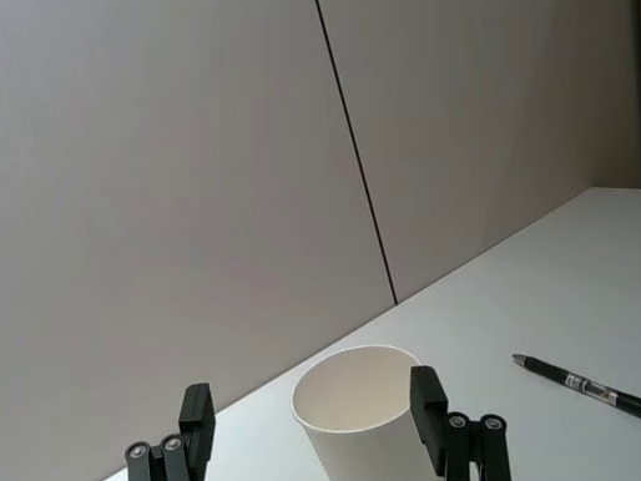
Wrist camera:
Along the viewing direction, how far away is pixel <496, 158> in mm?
705
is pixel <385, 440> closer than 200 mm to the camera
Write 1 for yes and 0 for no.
0
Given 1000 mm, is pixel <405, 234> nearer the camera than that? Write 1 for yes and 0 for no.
1
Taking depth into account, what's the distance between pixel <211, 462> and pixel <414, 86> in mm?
476
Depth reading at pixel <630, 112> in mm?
874
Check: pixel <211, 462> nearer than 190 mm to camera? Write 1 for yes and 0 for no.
0
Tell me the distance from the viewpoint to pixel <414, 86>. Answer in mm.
606
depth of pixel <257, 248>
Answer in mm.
520
